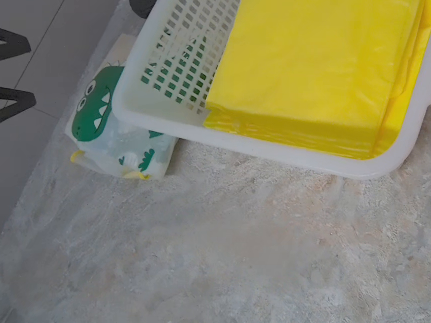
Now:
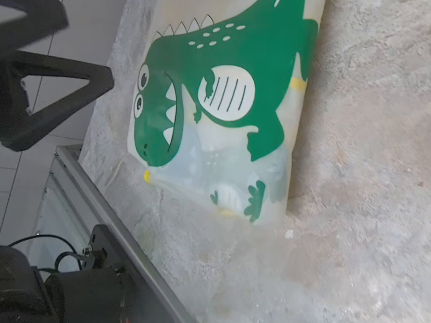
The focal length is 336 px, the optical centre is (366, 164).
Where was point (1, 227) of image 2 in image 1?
out of view
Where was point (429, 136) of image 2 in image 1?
[253, 237]
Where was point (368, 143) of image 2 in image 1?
[219, 248]
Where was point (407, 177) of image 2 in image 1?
[242, 264]
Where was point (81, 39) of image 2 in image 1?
out of view
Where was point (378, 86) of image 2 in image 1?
[225, 213]
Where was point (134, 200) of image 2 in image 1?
out of view
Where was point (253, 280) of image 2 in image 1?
out of view
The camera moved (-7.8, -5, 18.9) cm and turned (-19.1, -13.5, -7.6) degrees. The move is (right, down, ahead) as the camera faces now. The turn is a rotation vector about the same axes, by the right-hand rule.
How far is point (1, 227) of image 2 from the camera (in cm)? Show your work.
In image 1: out of view, so can't triangulate
Depth by eye ≈ 55.2 cm
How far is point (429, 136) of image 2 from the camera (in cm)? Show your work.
In image 1: (253, 237)
Lens distortion: small, but non-square pixels can throw off triangulation
Depth by eye ≈ 22.2 cm
